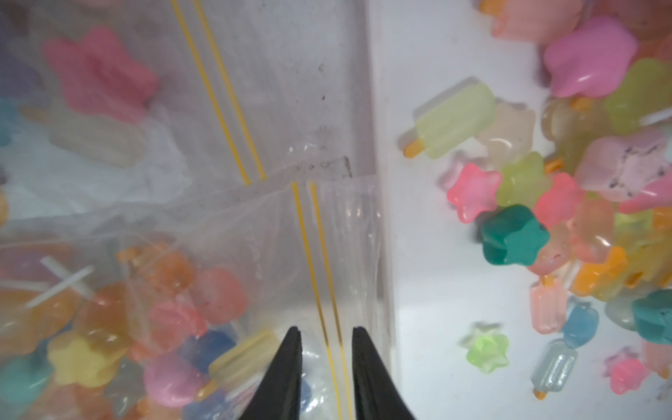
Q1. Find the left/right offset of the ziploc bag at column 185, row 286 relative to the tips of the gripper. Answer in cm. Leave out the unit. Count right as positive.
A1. -5.8

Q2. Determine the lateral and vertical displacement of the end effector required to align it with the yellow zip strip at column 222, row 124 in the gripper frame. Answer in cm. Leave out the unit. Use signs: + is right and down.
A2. [-3.7, -7.5]

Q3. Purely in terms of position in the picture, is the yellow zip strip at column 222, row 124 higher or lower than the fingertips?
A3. higher

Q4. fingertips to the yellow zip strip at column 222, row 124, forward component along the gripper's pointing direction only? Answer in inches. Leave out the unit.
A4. 0.8

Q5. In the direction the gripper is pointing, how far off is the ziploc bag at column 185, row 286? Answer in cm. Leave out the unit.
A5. 0.8

